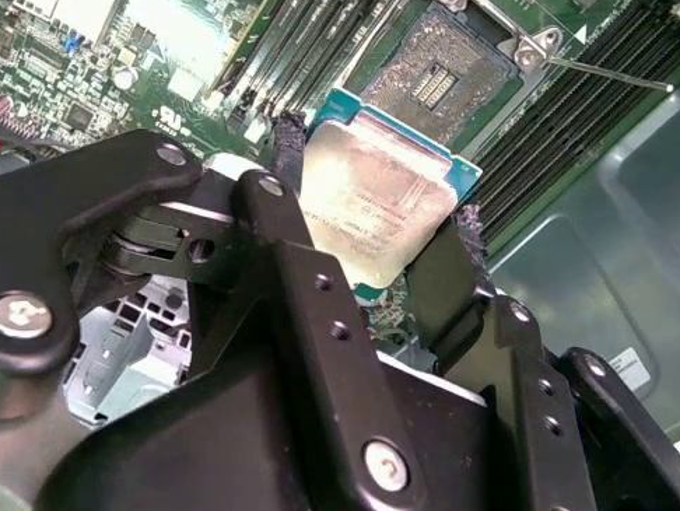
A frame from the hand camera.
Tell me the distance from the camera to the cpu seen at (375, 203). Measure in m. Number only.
0.146

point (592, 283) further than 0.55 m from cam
no

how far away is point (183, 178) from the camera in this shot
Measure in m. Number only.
0.100

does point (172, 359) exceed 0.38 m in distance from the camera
no

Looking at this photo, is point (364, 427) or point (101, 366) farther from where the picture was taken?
point (101, 366)

